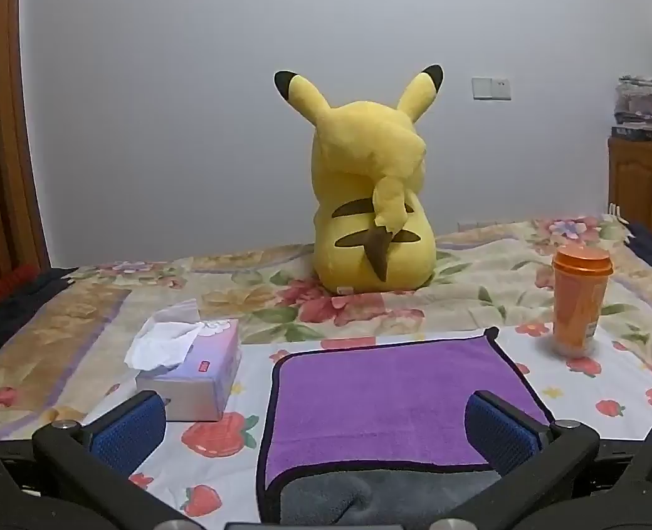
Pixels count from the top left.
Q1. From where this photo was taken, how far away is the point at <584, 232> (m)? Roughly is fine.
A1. 1.1 m

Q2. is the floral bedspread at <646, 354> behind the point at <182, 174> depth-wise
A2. nope

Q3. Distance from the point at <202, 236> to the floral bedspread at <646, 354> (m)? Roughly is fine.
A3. 1.7 m

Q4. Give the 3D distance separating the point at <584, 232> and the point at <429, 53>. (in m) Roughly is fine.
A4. 1.0 m

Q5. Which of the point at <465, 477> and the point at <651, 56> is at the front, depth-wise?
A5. the point at <465, 477>

